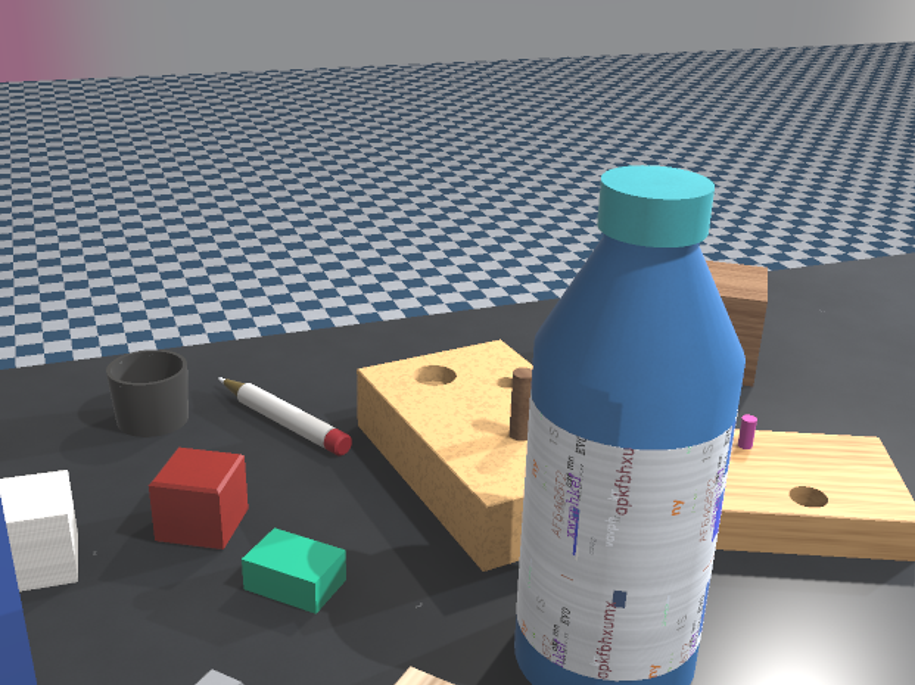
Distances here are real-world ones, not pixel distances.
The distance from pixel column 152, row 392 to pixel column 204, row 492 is 0.088 m.
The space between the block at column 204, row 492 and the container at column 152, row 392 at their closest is 0.054 m.
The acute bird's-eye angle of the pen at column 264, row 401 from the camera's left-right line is 42 degrees.
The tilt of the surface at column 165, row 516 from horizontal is 90 degrees.
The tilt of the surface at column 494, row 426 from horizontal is 0 degrees.
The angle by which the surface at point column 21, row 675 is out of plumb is 0 degrees.
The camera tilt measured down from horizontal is 26 degrees.
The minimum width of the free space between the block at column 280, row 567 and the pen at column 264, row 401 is 0.070 m.
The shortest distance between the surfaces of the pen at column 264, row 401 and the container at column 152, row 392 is 0.021 m.
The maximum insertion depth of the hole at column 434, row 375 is 0.008 m.
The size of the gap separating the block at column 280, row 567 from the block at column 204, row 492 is 0.019 m.
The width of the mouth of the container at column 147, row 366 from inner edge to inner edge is 0.031 m.
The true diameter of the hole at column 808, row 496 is 0.015 m.
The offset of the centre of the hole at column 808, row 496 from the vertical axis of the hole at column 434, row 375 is 0.162 m.
